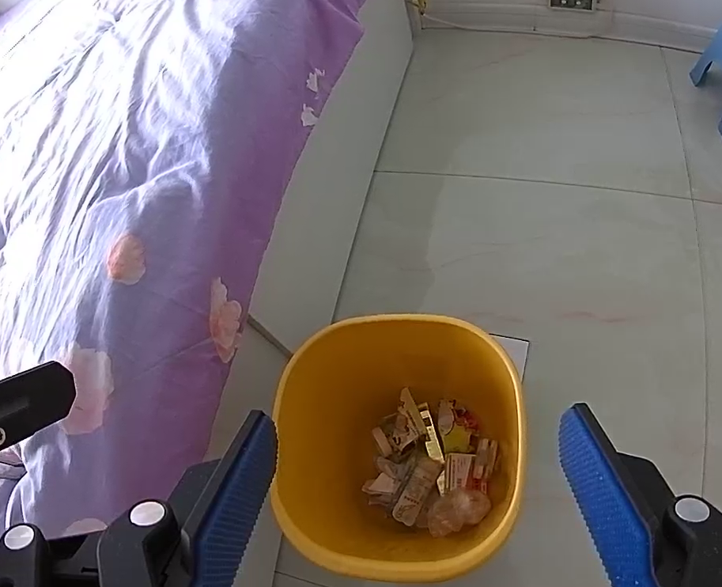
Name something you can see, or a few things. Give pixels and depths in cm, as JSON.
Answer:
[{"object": "purple flowered quilt", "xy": [123, 149], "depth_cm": 46.4}, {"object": "yellow waste bin", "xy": [396, 325], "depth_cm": 42.9}]

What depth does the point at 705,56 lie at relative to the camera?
0.823m

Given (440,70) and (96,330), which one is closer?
(96,330)

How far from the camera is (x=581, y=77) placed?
98.1 centimetres

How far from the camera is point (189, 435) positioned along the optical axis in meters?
0.402

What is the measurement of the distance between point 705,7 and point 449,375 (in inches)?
44.74

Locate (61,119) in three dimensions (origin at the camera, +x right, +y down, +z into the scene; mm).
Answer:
(-463, -257, 603)

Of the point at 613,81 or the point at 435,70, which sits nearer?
the point at 613,81

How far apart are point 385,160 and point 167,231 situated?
66.4cm

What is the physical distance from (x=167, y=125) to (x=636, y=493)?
1.674 ft

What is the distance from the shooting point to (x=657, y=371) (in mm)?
668

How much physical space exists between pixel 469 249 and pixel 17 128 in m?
0.869

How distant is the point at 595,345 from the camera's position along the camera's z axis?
0.718 meters

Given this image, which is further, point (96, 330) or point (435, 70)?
point (435, 70)

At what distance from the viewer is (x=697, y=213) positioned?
75.9 centimetres

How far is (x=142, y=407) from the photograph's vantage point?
0.370 m

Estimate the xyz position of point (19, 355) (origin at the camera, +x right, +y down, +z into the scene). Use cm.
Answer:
(-33.5, 5.9, 38.5)

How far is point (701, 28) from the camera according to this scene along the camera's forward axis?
0.878 m
